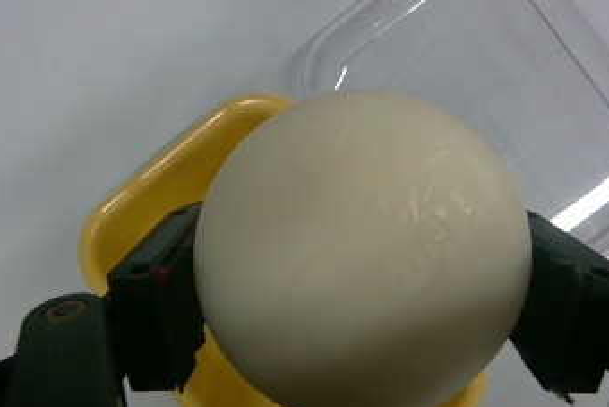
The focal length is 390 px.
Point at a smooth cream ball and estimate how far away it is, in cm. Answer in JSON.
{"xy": [362, 246], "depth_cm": 6.9}
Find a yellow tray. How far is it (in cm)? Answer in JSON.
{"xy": [224, 406], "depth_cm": 14.1}
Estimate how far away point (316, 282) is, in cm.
7.0
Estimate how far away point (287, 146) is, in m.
0.074
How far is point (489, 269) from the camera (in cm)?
7.2
